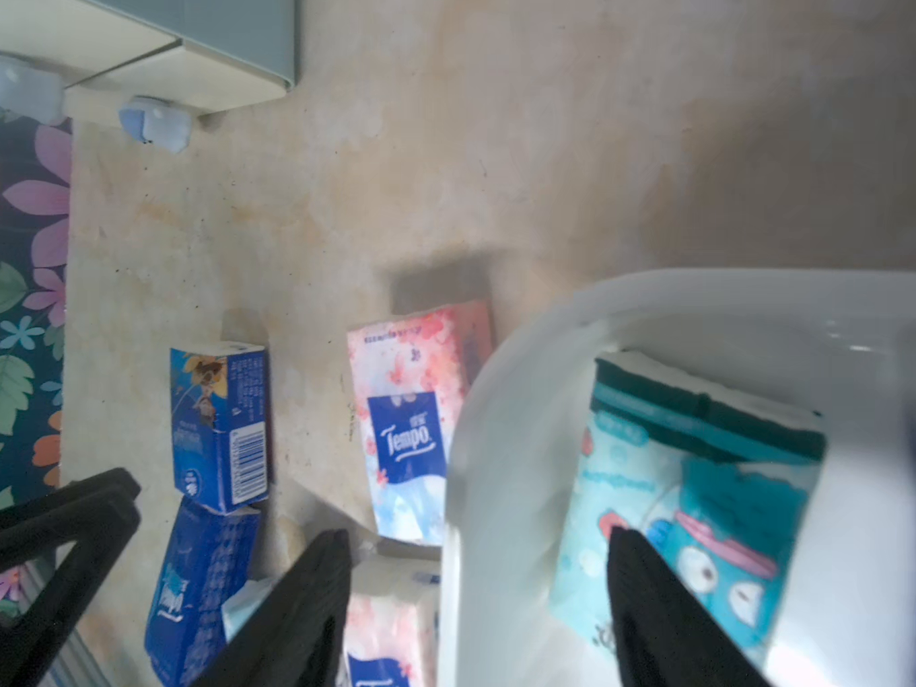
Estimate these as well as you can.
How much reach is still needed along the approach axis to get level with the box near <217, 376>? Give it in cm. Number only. 11.1
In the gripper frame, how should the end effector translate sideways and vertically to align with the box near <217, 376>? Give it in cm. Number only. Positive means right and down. (-11.4, 3.7)
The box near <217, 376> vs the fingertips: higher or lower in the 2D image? higher
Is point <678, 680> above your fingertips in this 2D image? no
